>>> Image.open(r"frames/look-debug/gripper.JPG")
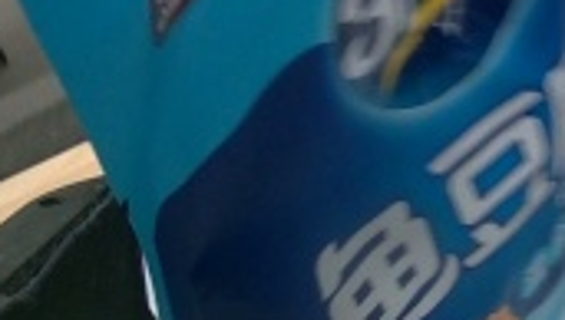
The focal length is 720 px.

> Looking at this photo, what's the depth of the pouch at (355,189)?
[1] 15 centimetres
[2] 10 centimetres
1
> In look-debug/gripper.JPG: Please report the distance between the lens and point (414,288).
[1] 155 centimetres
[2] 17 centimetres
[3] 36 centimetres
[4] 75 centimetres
2
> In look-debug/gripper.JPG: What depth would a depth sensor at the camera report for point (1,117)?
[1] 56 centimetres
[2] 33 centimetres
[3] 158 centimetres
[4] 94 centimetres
3
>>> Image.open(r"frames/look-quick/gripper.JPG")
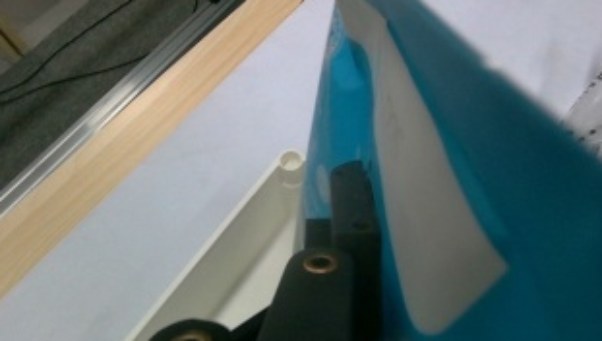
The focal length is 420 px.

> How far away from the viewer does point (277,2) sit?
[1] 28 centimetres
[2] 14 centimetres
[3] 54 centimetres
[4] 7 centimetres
3
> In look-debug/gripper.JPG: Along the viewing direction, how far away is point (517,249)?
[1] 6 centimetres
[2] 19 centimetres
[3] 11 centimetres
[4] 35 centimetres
2
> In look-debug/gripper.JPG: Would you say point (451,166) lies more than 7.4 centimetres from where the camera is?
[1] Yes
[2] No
1
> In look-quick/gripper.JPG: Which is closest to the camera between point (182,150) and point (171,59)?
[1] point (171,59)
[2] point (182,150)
2
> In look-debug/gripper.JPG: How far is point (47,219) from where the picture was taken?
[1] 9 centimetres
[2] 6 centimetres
1
